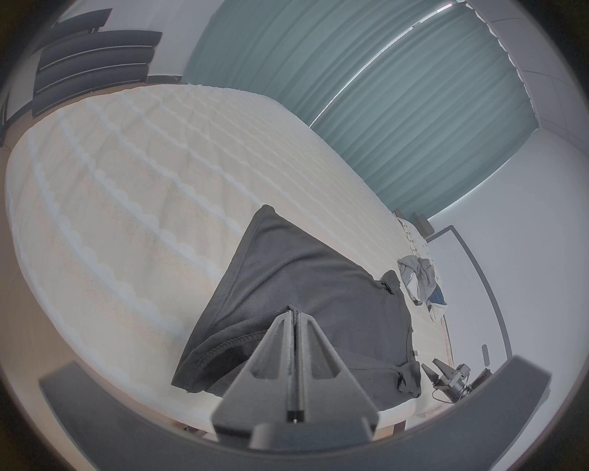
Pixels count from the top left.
Input: i need the depth for pixel x=324, y=220
a) 80 cm
b) 41 cm
Output: b)
Input: i need the depth for pixel x=393, y=205
a) 169 cm
b) 41 cm
c) 106 cm
d) 66 cm
Output: a)
Input: i need the depth for pixel x=266, y=306
a) 39 cm
b) 19 cm
c) 79 cm
Output: b)
Input: i need the depth for pixel x=413, y=234
a) 76 cm
b) 123 cm
c) 47 cm
Output: b)
Input: i need the depth for pixel x=422, y=333
a) 50 cm
b) 25 cm
Output: a)
Input: i need the depth for pixel x=321, y=154
a) 48 cm
b) 78 cm
c) 205 cm
d) 127 cm
Output: b)
Input: If I'm looking through this camera, how far away is pixel x=372, y=148?
a) 136 cm
b) 53 cm
c) 85 cm
Output: a)
